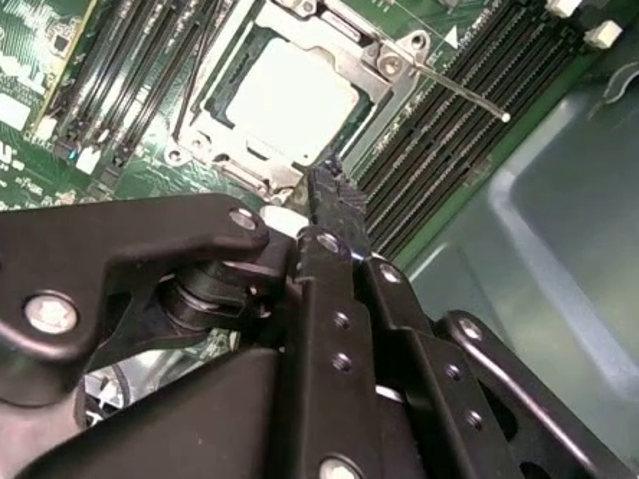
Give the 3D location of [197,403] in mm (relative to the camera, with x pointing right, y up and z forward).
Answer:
(-16, -21, 73)

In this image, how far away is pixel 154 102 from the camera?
0.227 meters

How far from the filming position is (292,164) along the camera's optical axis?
239 mm

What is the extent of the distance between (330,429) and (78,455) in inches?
1.15

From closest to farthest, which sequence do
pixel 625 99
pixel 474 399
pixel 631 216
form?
pixel 474 399, pixel 631 216, pixel 625 99

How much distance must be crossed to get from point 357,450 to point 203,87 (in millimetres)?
185

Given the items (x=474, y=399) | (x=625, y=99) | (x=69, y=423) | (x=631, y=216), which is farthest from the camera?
(x=625, y=99)

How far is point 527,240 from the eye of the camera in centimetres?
21.8

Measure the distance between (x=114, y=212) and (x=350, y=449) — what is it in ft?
0.176

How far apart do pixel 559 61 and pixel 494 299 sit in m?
0.097

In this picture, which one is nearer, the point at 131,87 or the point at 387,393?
the point at 387,393

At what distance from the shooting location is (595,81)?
23.0 centimetres

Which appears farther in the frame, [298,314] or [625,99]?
[625,99]

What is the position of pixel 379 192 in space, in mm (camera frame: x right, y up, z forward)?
(26, 21, 252)

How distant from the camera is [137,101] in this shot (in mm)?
225

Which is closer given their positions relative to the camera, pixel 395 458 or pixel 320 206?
pixel 395 458

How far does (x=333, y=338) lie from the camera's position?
0.291 feet

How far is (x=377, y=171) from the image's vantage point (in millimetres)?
247

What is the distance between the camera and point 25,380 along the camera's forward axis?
0.064 metres

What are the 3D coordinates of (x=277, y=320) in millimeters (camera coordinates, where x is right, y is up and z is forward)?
(-8, -15, 107)

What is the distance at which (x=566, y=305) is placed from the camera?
7.29 inches

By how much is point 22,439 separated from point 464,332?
85 millimetres
